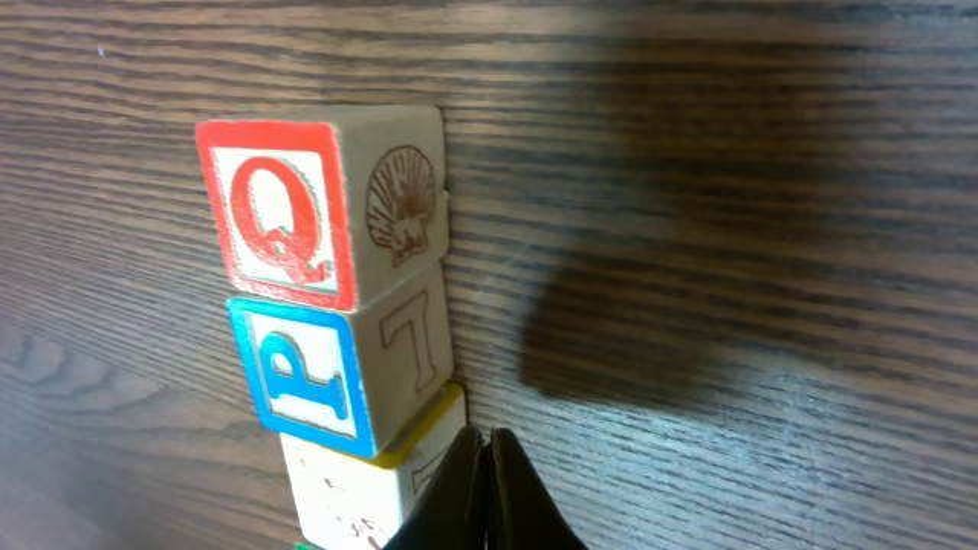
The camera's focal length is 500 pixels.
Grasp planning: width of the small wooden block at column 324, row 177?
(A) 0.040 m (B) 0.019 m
A
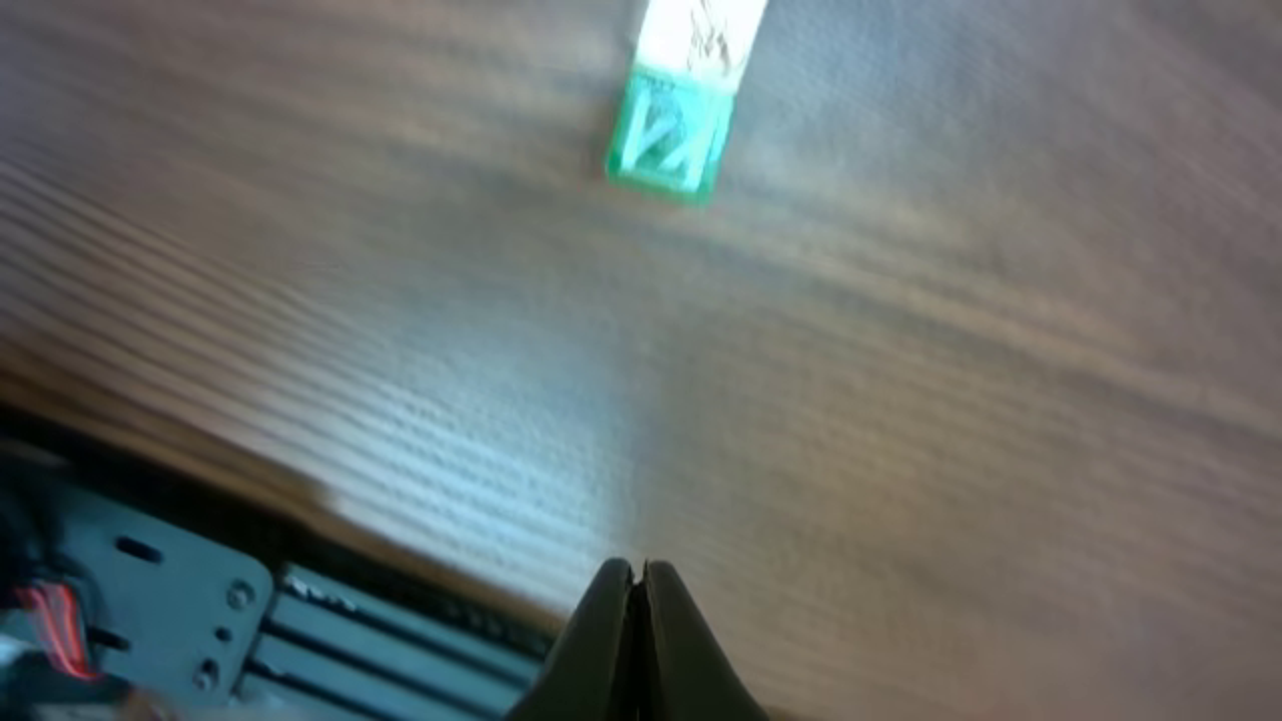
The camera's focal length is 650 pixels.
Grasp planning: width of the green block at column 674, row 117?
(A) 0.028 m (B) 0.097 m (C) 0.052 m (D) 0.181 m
A
